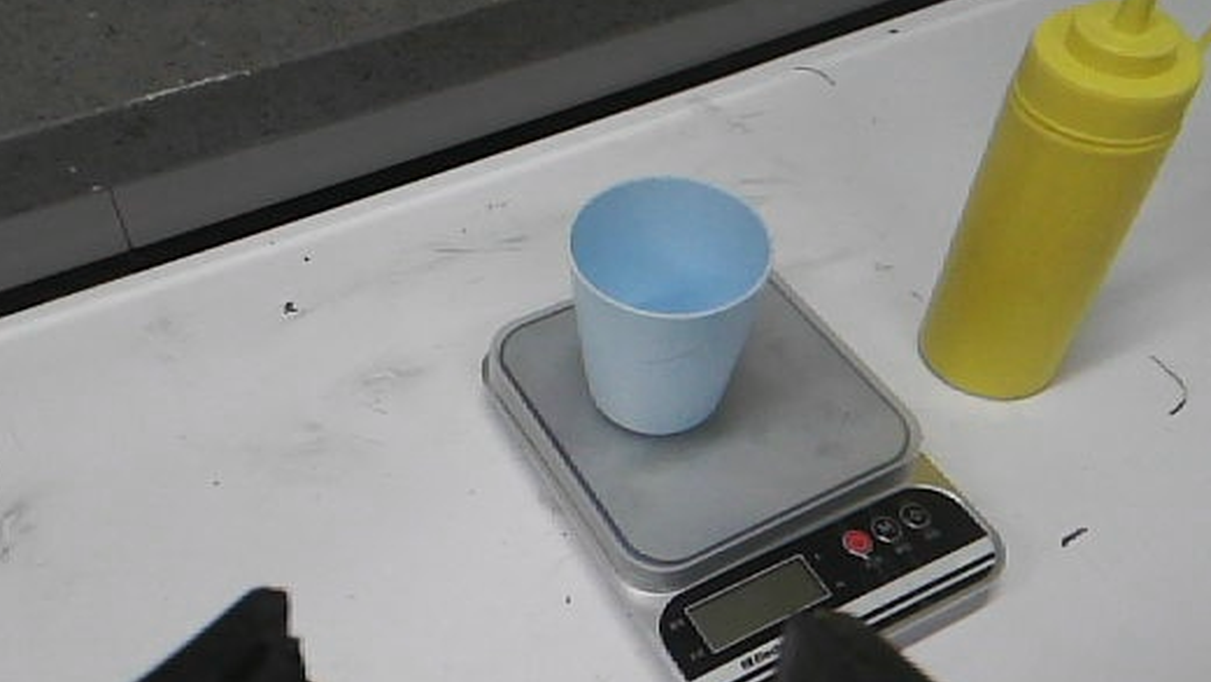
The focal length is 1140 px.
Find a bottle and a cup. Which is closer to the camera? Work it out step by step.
Bottle: pixel (1109, 73), depth: about 40.8 cm
Cup: pixel (669, 254), depth: about 45.3 cm
Compare the depths: 40.8 < 45.3
Answer: bottle
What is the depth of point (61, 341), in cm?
54.9
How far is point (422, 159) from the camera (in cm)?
63.0
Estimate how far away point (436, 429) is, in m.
0.51
